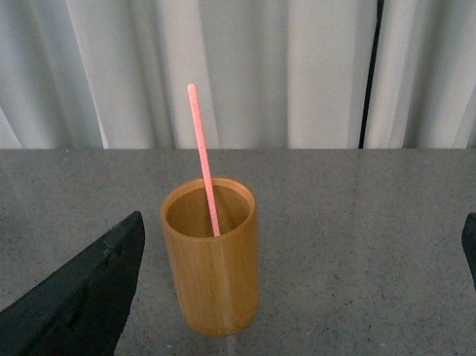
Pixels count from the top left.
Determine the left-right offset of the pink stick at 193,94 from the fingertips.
left by 73 mm
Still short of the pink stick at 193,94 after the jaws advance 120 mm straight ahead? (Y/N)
Y
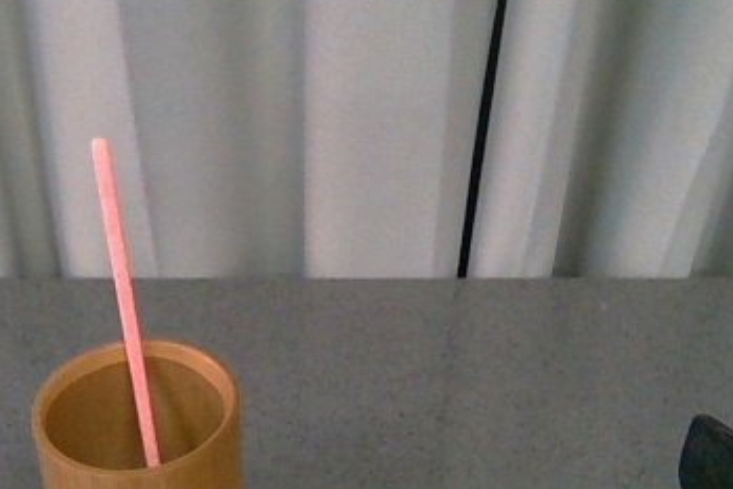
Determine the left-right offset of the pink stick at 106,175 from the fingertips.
left by 70 mm
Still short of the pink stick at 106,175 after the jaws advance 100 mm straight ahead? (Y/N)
Y
